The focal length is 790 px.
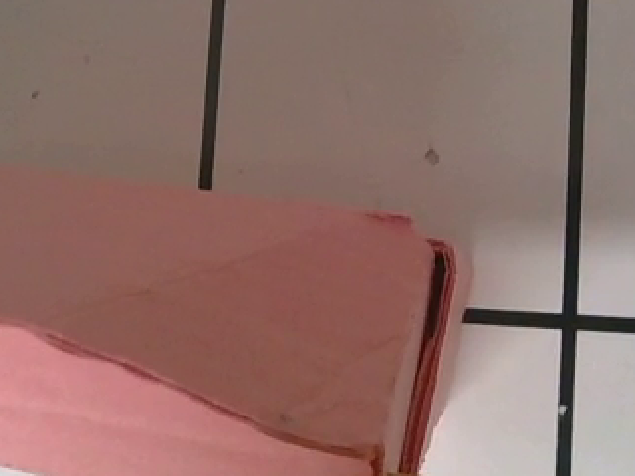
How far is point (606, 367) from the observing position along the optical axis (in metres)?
0.193

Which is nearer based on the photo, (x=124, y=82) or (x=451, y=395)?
(x=451, y=395)

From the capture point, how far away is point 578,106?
0.199 metres

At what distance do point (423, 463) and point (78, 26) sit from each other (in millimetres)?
159

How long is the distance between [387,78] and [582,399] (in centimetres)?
9.8

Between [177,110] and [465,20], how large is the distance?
0.084 m

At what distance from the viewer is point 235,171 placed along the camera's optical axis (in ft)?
0.721

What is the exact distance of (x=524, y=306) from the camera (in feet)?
0.653

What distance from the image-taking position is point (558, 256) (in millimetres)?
198

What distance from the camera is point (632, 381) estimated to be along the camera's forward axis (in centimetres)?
19.2

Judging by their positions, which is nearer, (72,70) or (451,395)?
(451,395)

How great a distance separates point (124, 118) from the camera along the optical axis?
0.229 metres

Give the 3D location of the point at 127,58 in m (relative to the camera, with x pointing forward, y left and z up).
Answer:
(0.230, 0.055, 0.052)

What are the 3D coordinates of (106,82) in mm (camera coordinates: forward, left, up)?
(231, 61, 45)

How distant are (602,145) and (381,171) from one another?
5.7cm

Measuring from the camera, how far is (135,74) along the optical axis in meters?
0.229

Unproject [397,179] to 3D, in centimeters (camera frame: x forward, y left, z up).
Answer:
(20.9, -2.2, 1.6)

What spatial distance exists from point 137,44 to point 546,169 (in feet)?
0.397

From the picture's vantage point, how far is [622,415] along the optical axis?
0.629 ft

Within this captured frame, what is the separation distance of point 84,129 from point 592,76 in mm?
143
